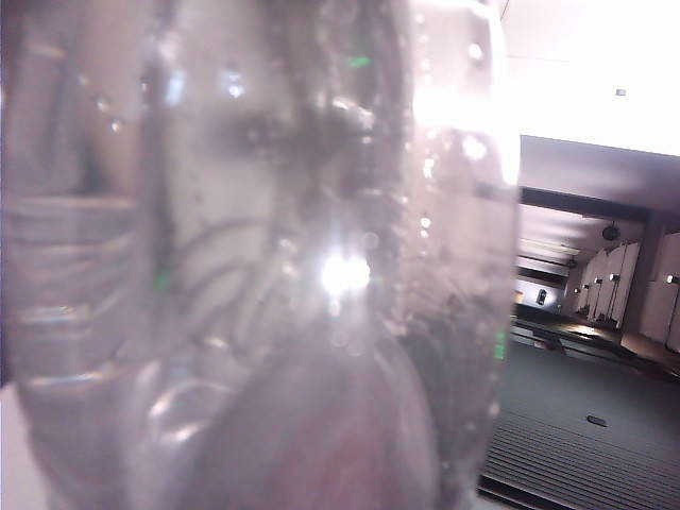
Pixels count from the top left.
Q1. I'd like to know the distance between the surface at (545, 103) and the surface at (615, 19). Measure in meters. A rough figure will do.
A1. The distance is about 0.8 m.

Q2. Looking at this photo, what's the depth of the surface at (527, 101) (meters)? A rough figure will do.
A2. Roughly 3.8 m.

Q3. What's the camera depth reading for the surface at (664, 72) (meters)? A rough figure will do.
A3. Somewhere near 3.6 m.

Q4. Need depth of the surface at (640, 134) from the camera. Measure in meters. A rough figure will do.
A4. Around 3.6 m.

Q5. How far are the surface at (640, 134) and the surface at (527, 101) from each other (meters)? A rough figure will do.
A5. I'd say 0.9 m.

Q6. Camera distance of the surface at (615, 19) (meters)? A rough figure will do.
A6. The surface at (615, 19) sits about 3.8 m away.

Q7. what is distance of the surface at (663, 27) to the camera
Measure in meters. A rough figure will do.
A7. Its depth is about 3.7 m.

